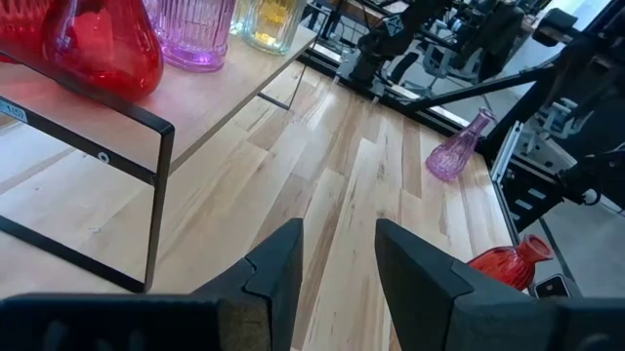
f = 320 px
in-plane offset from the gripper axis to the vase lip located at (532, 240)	0.254 meters to the right, then 0.145 meters down
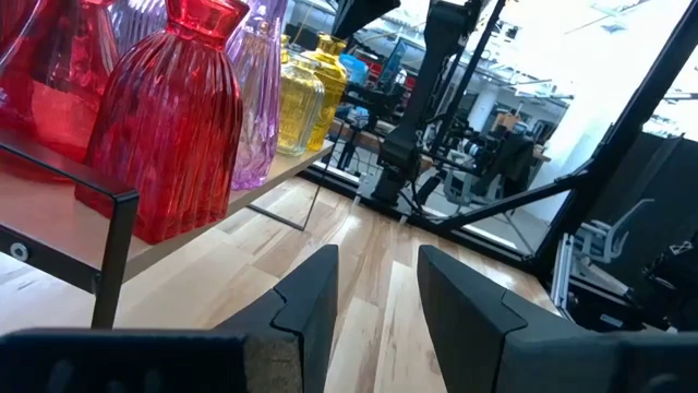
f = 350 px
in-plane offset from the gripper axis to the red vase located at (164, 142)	0.092 meters to the left, then 0.026 meters up
